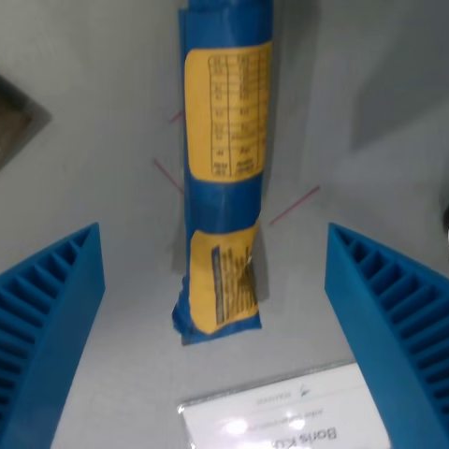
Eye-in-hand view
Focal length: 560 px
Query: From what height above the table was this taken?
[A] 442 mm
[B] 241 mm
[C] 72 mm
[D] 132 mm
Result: B
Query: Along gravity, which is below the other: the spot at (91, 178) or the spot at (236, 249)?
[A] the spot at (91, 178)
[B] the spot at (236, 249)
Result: A
